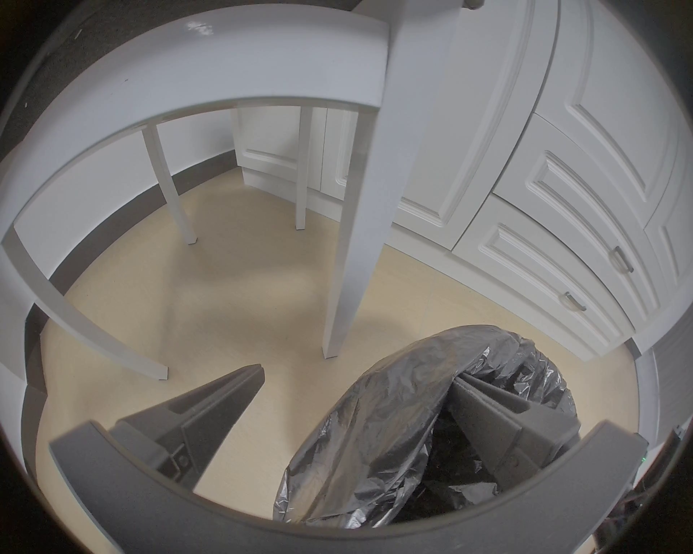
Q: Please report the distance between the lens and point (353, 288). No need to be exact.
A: 6 in.
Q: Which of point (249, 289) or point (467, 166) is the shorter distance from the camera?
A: Point (467, 166).
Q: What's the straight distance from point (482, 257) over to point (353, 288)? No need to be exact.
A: 17 in.
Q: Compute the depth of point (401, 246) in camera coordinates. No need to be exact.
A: 21 in.
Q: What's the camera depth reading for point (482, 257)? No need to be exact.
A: 16 in.
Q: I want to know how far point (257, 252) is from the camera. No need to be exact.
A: 18 in.
